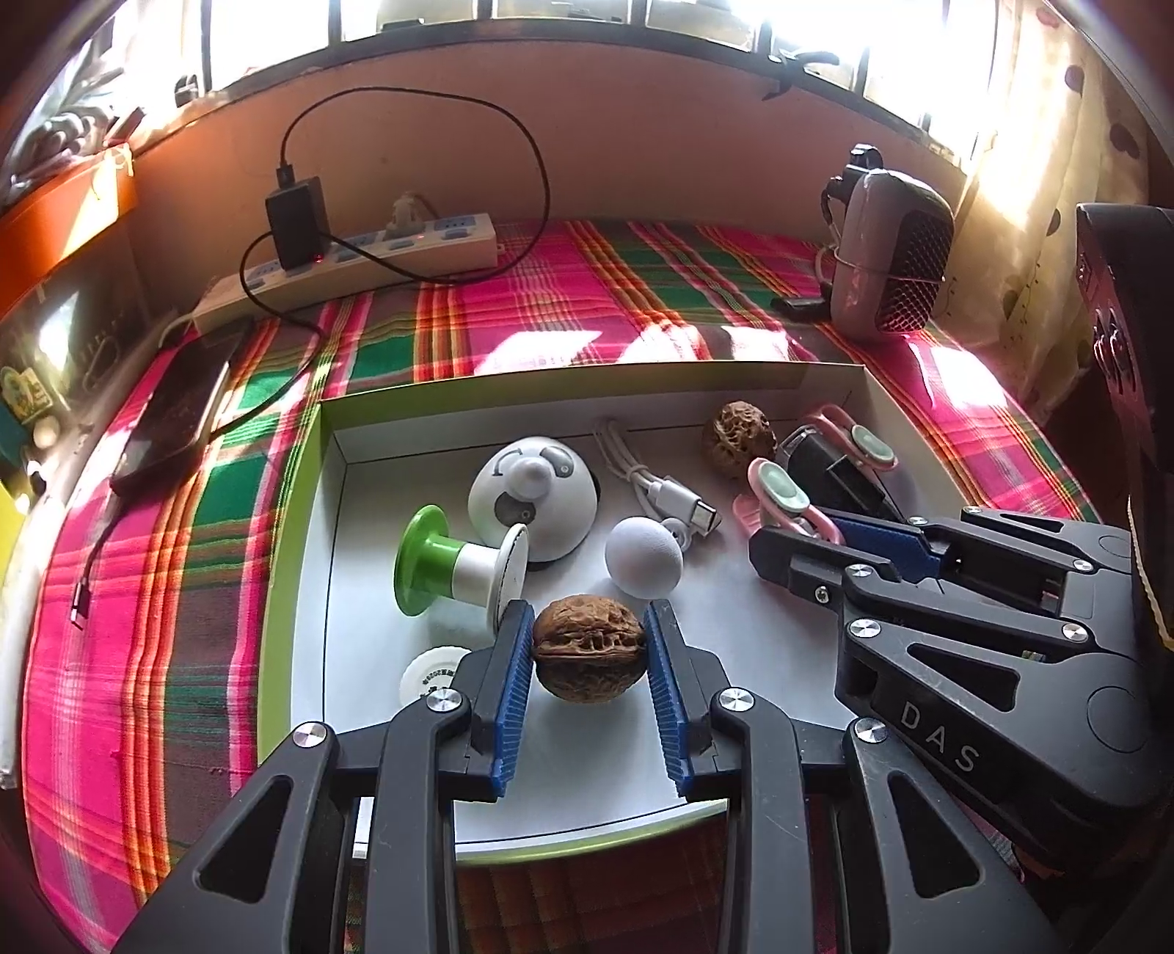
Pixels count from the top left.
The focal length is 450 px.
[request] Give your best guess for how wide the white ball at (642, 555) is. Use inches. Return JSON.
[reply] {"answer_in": 0.9}
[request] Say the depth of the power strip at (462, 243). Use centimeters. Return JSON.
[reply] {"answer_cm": 27.5}
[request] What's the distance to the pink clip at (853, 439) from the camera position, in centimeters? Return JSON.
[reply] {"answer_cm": 16.7}
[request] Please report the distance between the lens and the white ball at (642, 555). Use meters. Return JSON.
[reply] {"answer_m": 0.128}
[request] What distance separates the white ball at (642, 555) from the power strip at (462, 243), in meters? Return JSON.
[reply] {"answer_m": 0.266}
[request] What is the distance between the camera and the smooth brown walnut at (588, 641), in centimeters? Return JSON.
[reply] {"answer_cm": 10.4}
